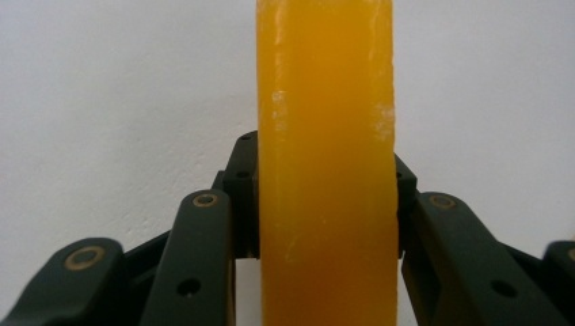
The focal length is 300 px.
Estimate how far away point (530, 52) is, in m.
0.153
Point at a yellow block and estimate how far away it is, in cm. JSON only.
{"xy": [328, 186], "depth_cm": 7.2}
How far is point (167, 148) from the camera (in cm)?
14.5
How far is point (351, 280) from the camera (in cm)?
7.3
